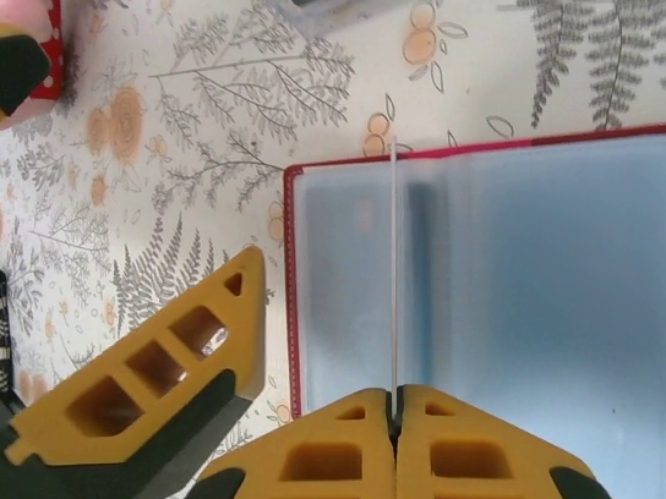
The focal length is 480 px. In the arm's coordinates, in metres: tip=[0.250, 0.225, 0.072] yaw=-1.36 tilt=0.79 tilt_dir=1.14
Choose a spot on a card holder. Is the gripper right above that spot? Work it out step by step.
Card holder: pixel (551, 311)
Going straight down, the gripper lands at: (514, 356)
Gap right in the picture ≈ 0.010 m
Gap up in the picture ≈ 0.013 m
Picture right, in the arm's axes = (cos(yaw), sin(yaw)) = (cos(-1.36), sin(-1.36)) = (0.209, -0.978)
Picture up, in the arm's axes = (-sin(yaw), cos(yaw)) = (0.978, 0.209)
Move = gap right * picture right + gap up * picture up = 0.010 * (0.209, -0.978) + 0.013 * (0.978, 0.209) = (0.015, -0.007) m
Target = tip + move = (0.250, 0.225) + (0.015, -0.007) = (0.265, 0.218) m
Distance to move = sqrt(0.015^2 + (-0.007)^2) = 0.017 m
Lined up (within 0.02 m)? 0.017 < 0.02, so yes
